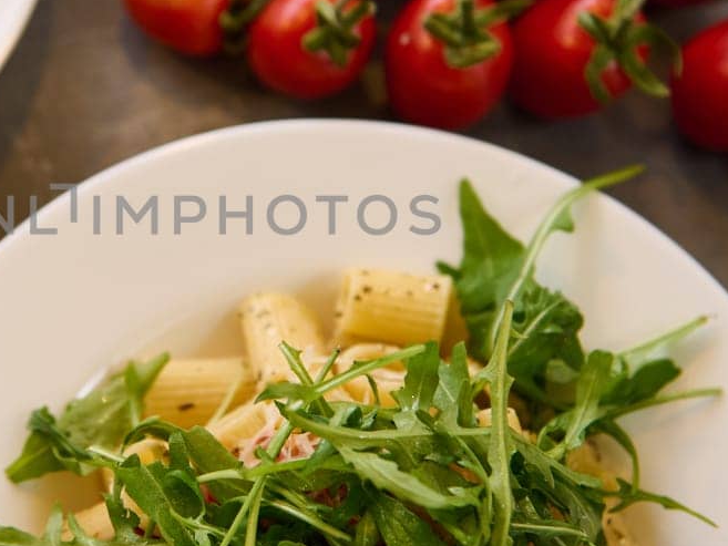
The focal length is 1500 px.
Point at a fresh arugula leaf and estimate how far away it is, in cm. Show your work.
Location: (86, 424)
Edges: (10, 480), (168, 359)
Span in the image = sqrt((168 - 10)^2 + (480 - 359)^2) = 199 px
True span: about 4.4 cm
Distance = focal length * true span / span in the image = 1500 * 4.4 / 199 = 33.2 cm
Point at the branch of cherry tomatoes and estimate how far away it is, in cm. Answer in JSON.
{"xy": [545, 12], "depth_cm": 40.2}
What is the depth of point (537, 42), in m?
0.400
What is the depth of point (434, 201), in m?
0.355
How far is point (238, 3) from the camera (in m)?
0.414
